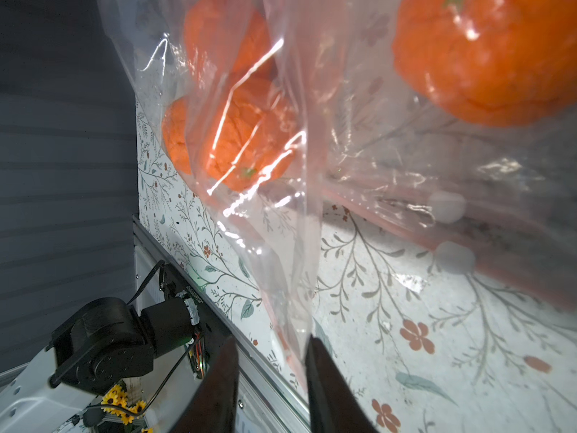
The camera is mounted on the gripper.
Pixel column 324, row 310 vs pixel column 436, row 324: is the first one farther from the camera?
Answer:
yes
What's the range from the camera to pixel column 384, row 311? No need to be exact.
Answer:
6 inches
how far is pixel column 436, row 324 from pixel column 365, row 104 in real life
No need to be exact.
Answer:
5 inches
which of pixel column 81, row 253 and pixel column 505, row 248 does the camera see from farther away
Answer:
pixel column 81, row 253
